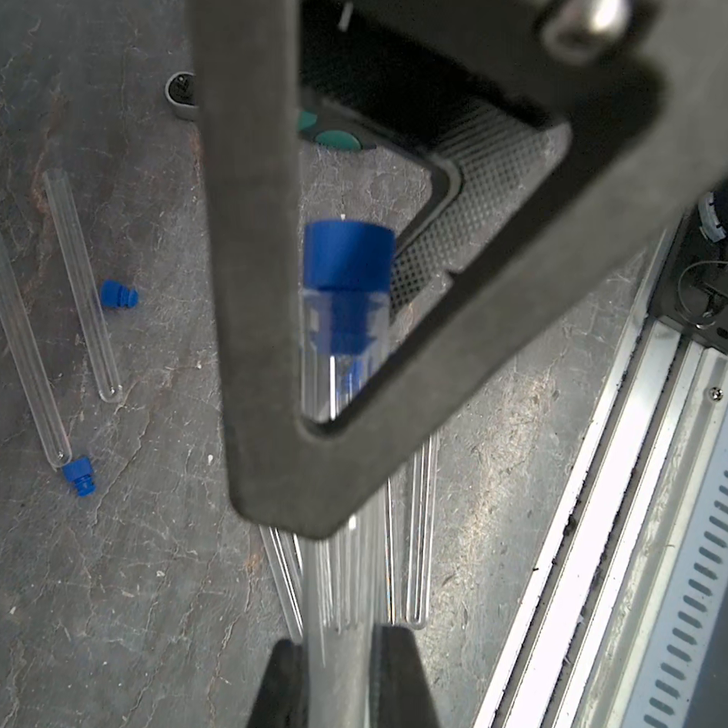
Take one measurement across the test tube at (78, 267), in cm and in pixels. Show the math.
True span ~ 15.4 cm
Opposite edges: (52, 168), (114, 402)
Span in the image = sqrt((114 - 52)**2 + (402 - 168)**2) = 242 px
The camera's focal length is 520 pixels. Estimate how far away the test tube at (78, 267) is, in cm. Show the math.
Distance = focal length * true span / span in the image = 520 * 15.4 / 242 = 33.1 cm
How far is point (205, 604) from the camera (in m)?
0.318
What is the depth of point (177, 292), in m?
0.347
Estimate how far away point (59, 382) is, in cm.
33.0
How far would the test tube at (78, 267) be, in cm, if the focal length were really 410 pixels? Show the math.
Distance = focal length * true span / span in the image = 410 * 15.4 / 242 = 26.1 cm
